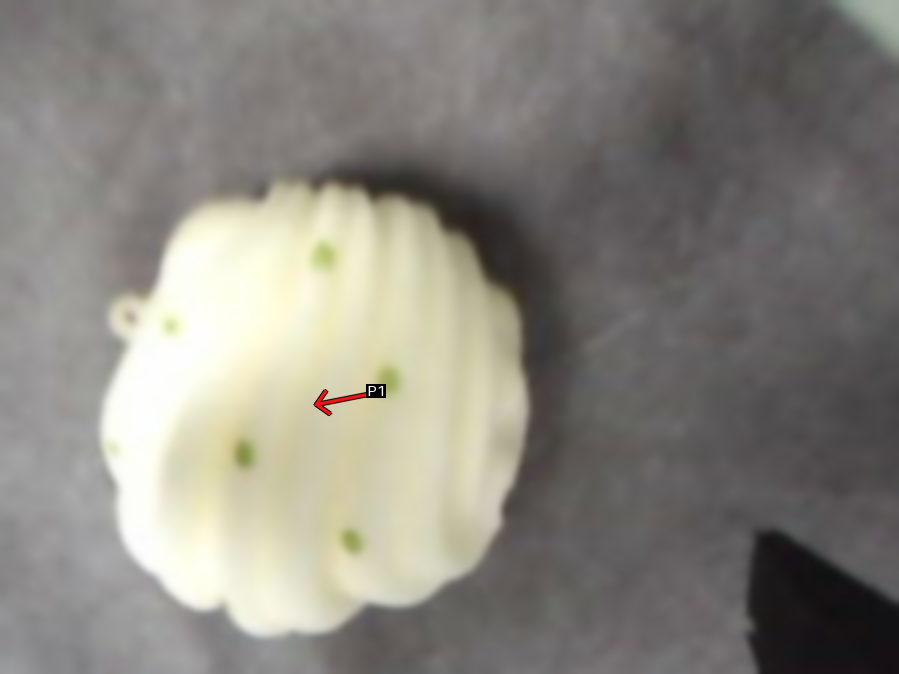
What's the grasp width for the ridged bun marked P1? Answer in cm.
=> 5.3
